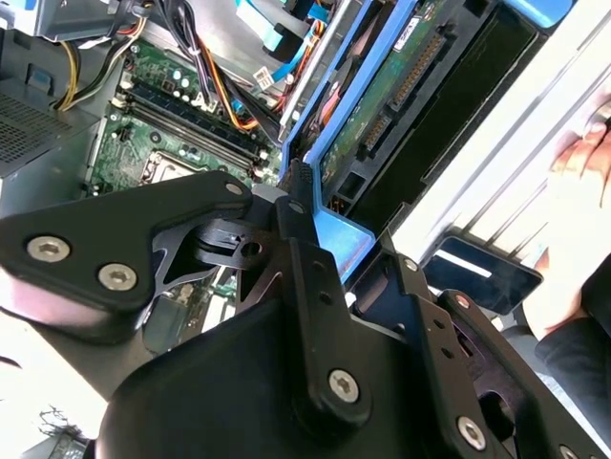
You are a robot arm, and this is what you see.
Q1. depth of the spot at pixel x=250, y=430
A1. 2.2 inches.

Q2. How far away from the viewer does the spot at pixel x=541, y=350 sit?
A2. 23.9 inches.

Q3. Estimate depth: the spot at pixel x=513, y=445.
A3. 3.4 inches.

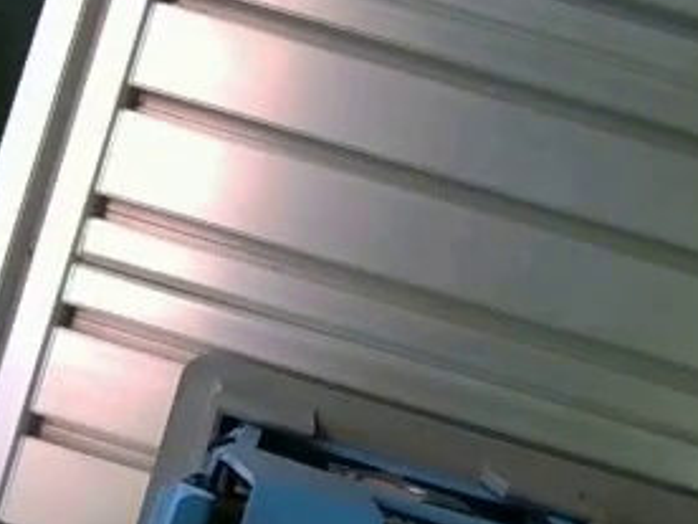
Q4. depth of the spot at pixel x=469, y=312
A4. 13.8 inches.

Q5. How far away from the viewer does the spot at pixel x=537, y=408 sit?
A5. 13.8 inches.

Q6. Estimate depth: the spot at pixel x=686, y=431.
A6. 13.8 inches.

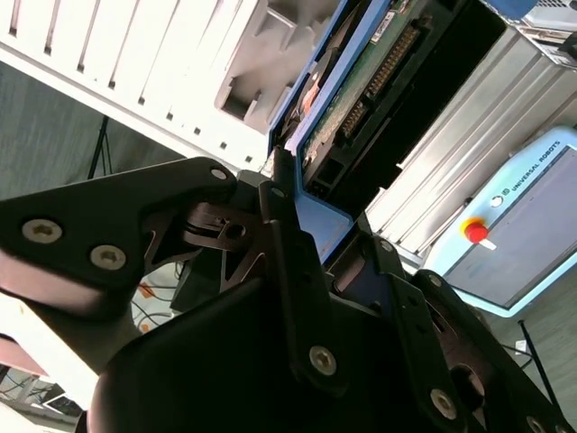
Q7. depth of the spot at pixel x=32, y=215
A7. 2.7 inches.

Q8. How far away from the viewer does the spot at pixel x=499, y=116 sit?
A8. 18.6 inches.

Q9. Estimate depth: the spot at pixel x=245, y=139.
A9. 19.4 inches.

